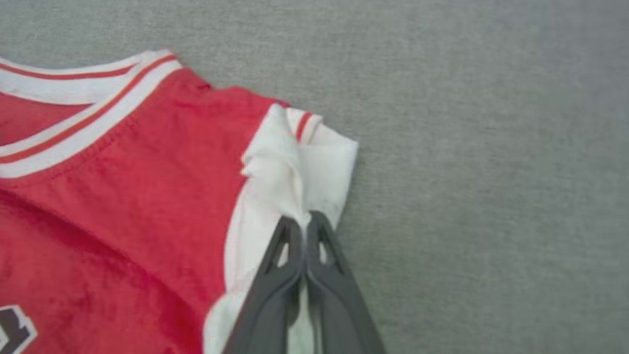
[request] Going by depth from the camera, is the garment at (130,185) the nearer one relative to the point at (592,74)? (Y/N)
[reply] Y.
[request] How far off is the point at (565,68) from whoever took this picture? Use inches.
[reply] 7.1 inches.
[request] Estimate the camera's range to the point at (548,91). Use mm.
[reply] 175 millimetres.
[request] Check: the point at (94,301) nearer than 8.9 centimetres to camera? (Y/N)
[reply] N.
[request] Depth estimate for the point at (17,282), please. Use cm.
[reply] 12.8 centimetres.
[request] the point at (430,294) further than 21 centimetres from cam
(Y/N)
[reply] N.
